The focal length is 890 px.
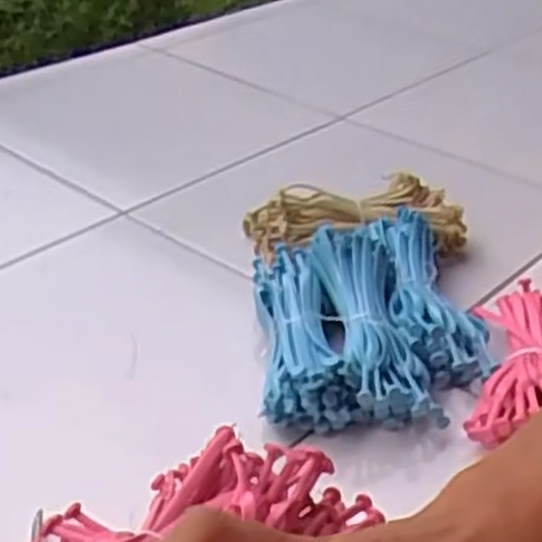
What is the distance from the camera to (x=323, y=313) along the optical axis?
2.558 ft

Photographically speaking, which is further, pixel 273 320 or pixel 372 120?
pixel 372 120

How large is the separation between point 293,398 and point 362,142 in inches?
24.96

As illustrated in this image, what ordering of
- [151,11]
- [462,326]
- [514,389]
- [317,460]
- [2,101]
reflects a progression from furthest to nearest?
1. [151,11]
2. [2,101]
3. [462,326]
4. [514,389]
5. [317,460]

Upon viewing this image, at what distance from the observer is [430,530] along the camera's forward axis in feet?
0.855

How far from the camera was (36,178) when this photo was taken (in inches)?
41.73

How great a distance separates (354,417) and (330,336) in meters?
0.096

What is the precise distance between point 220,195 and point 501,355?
1.514 ft

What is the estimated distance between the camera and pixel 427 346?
727 mm

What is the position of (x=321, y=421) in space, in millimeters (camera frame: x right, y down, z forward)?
(39, 117, 681)

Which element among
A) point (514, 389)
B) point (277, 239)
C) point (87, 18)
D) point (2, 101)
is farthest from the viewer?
point (87, 18)

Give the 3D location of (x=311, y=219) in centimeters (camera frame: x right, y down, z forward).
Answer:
(4.0, -5.1, 88.8)

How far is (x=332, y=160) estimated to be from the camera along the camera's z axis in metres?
1.218

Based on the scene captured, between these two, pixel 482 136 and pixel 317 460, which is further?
pixel 482 136

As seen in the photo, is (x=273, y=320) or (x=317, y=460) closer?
(x=317, y=460)

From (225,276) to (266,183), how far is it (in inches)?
11.30

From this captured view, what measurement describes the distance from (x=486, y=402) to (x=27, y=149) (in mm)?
972

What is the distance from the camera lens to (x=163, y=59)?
1.355 metres

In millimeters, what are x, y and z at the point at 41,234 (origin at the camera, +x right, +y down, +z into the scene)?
(-267, -43, 1046)

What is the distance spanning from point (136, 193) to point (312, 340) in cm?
98.6

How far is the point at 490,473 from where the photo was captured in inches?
11.50

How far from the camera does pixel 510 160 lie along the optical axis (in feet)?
5.005

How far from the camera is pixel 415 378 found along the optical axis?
696 millimetres
